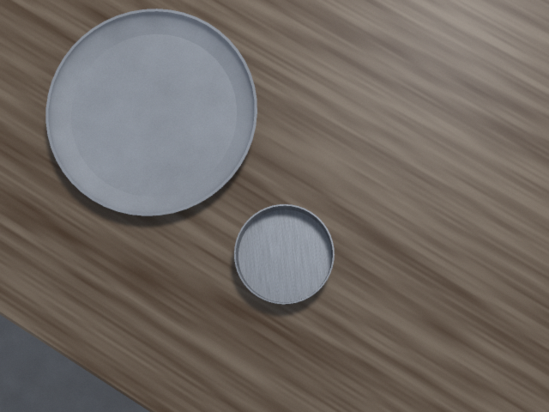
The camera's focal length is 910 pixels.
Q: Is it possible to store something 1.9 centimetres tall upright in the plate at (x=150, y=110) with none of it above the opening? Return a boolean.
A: false
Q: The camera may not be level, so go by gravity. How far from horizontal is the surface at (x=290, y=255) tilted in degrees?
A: 0
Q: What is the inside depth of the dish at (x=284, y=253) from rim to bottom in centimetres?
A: 1.2
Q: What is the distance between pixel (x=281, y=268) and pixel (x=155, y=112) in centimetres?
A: 14.3
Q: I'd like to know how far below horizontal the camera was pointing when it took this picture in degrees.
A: 81
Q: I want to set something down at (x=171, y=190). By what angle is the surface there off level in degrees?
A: 2
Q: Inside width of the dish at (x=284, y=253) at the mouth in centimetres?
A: 6.6
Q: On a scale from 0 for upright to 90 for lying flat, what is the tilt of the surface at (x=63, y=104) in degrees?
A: 67
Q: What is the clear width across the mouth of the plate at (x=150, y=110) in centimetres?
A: 14.6
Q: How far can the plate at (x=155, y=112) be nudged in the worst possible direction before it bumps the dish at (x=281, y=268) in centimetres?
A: 2.9
